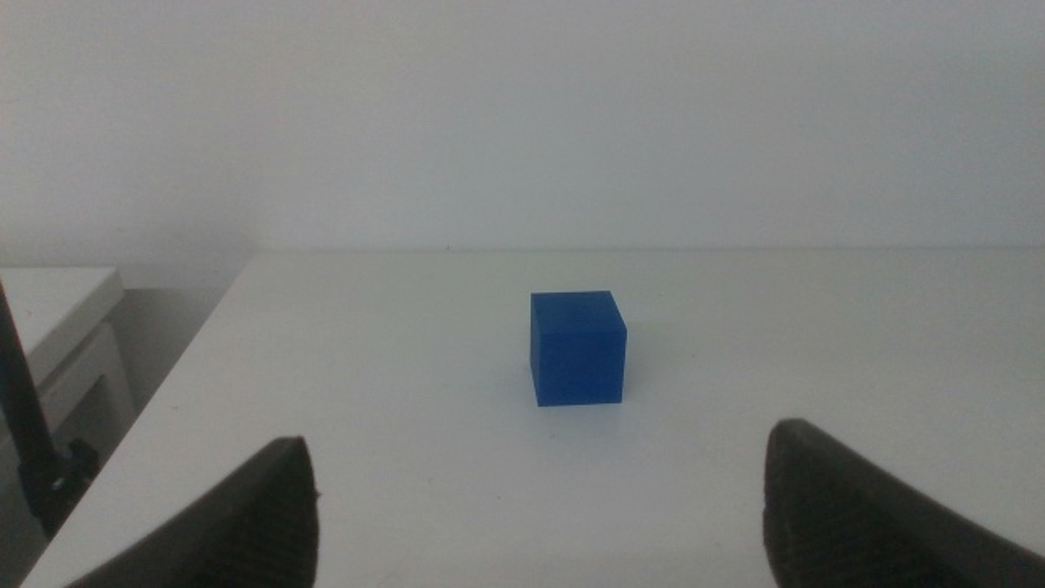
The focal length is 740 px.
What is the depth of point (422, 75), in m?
0.583
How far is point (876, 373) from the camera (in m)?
0.470
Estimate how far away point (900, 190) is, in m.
0.628
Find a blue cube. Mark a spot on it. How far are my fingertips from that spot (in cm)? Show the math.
Where the fingertips would meet: at (553, 475), depth ≈ 11.9 cm
Blue cube: at (575, 347), depth ≈ 41.5 cm
Ahead = object depth − fingertip depth = 41.5 − 11.9 = 29.6 cm
Right of the fingertips ≈ 2.2 cm
Down from the fingertips ≈ -0.1 cm
Total distance = √(ahead² + right² + down²) = √(29.6² + 2.2² + (-0.1)²) = 29.7 cm
